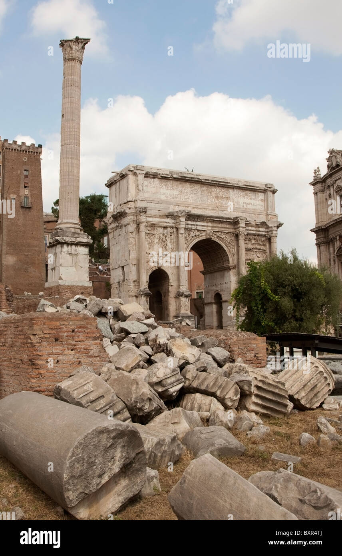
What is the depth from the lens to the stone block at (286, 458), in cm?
519.9
